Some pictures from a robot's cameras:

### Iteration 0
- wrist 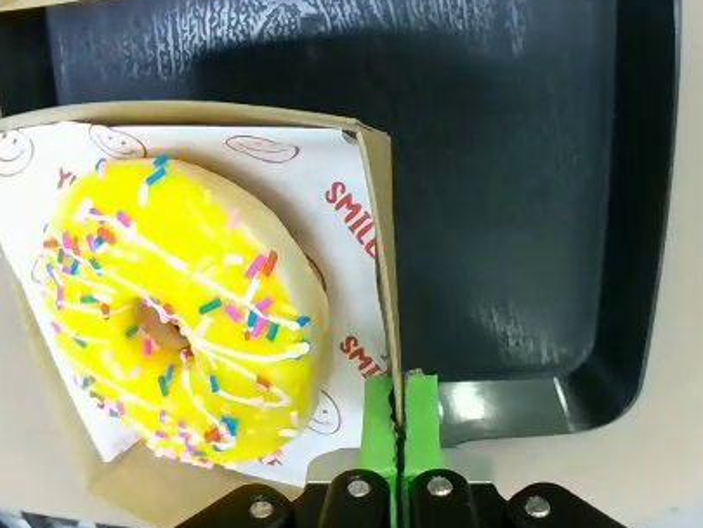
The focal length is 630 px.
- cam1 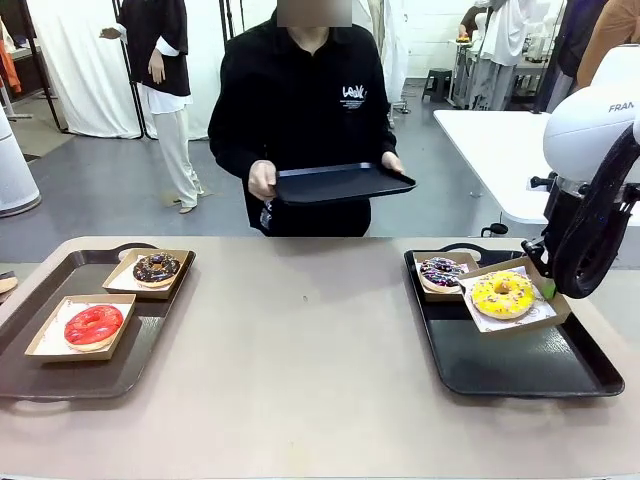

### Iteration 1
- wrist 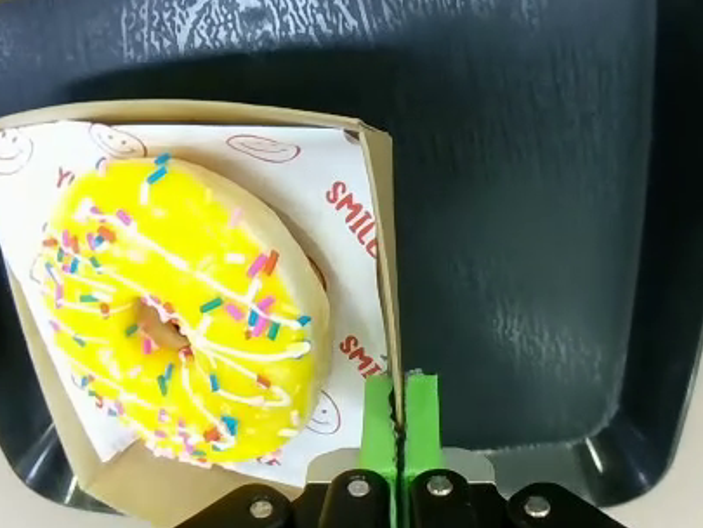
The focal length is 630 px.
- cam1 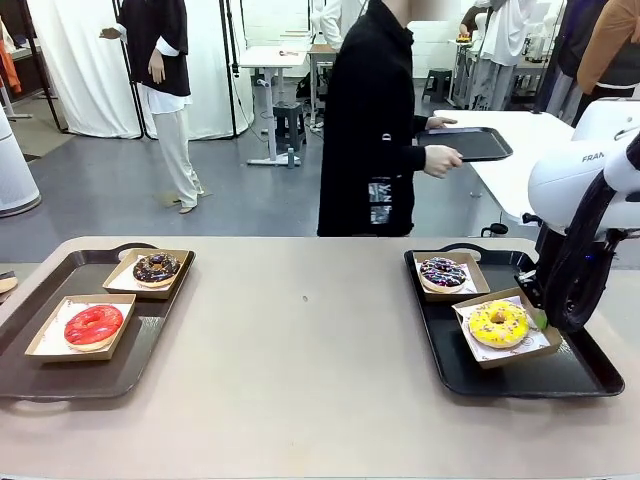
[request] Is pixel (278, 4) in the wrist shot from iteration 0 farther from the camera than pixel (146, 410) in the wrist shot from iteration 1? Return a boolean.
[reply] True
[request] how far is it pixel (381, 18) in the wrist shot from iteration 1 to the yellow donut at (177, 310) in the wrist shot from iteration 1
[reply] Approximately 10.5 centimeters
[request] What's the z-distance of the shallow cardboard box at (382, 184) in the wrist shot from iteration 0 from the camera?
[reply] Approximately 14.5 centimeters
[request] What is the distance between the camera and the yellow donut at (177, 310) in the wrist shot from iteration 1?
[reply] Approximately 15.7 centimeters
